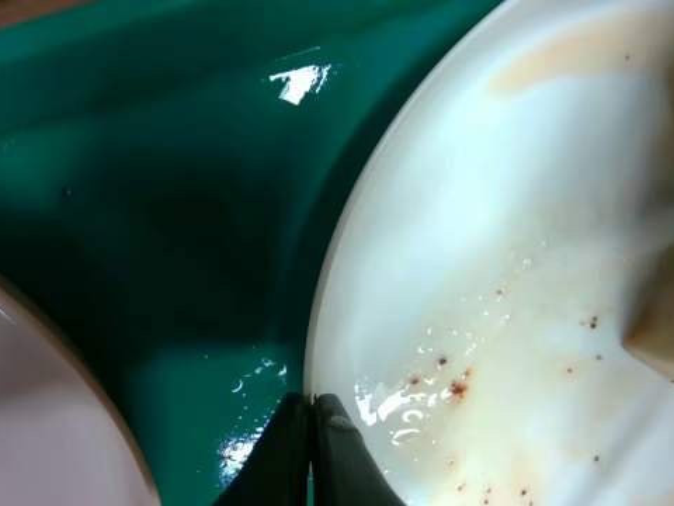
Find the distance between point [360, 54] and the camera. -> 95 millimeters
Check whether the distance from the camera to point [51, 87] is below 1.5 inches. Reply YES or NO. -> NO
